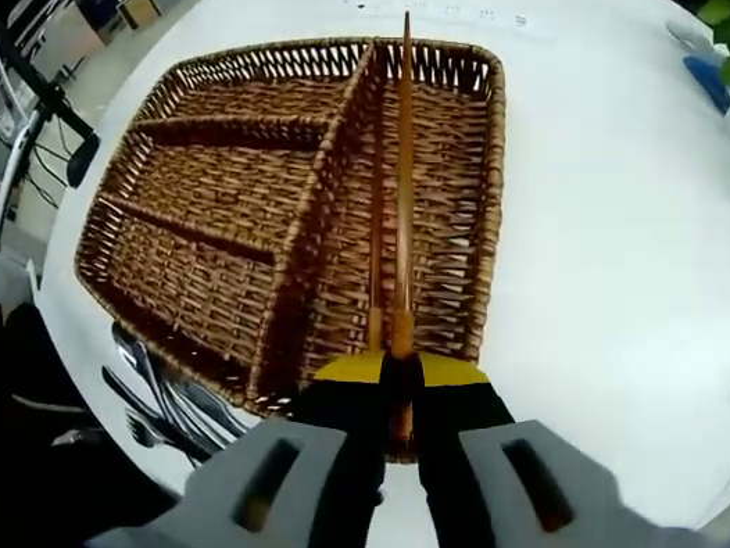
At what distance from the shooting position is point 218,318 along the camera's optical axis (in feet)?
0.627

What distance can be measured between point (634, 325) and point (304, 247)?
0.225 metres

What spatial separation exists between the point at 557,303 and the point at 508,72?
0.202m

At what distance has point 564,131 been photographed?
0.172 meters

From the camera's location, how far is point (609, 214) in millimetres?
155

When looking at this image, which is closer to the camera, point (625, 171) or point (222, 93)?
point (625, 171)

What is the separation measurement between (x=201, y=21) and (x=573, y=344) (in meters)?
0.714

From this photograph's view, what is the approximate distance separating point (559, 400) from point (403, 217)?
152mm

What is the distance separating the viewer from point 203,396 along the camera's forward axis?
0.613 feet

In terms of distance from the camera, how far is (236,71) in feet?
0.733

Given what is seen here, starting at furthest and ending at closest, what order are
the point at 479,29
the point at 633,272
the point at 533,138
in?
the point at 479,29 → the point at 533,138 → the point at 633,272

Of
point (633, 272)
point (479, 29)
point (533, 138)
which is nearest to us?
point (633, 272)

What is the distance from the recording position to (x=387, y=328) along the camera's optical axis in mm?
166

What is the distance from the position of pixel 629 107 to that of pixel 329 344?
0.339m

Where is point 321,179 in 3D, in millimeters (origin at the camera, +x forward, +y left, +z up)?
(154, 25, 51)

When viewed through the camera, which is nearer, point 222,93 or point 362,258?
point 362,258

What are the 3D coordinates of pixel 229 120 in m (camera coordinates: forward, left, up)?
(0.182, 0.106, 0.110)

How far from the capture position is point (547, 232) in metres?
0.164

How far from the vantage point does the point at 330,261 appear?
0.182 meters

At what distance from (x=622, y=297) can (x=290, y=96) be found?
31.0 cm

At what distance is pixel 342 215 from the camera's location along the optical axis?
0.186 metres

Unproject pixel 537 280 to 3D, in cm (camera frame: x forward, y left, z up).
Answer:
(16.0, -10.6, -0.8)

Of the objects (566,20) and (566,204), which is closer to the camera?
(566,204)
